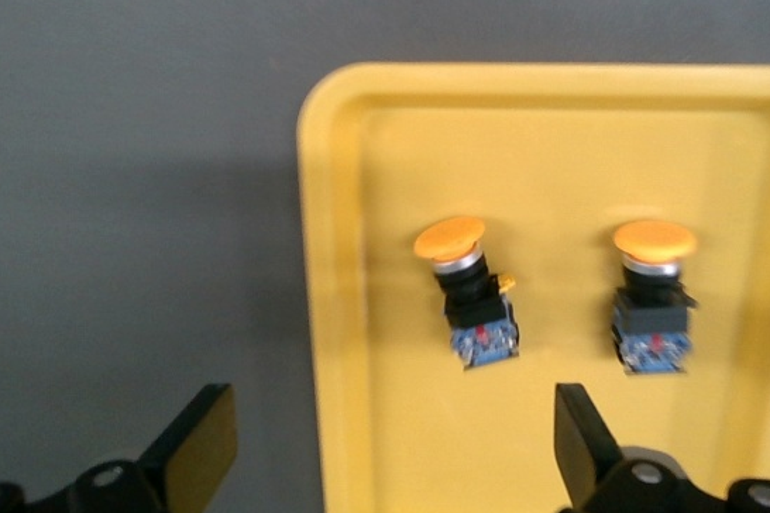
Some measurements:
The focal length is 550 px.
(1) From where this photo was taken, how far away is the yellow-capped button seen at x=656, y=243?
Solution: ~27.2 cm
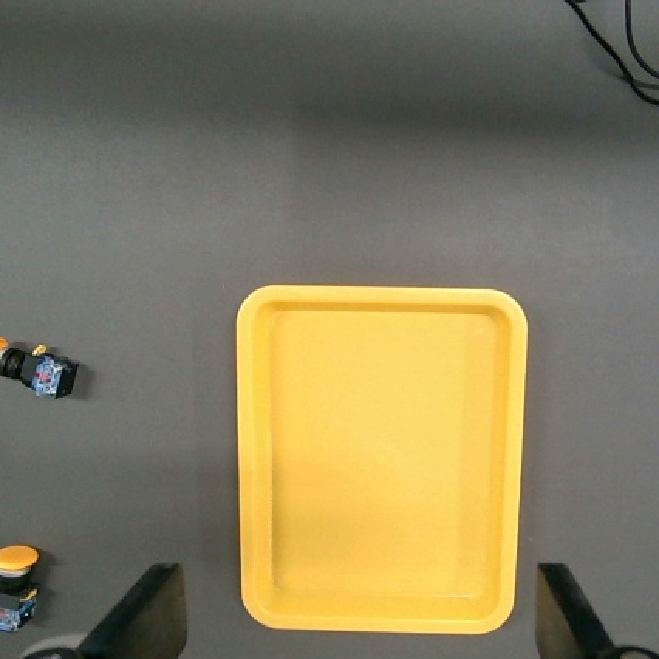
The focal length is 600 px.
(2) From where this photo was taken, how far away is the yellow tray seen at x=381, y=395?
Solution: ~58.1 cm
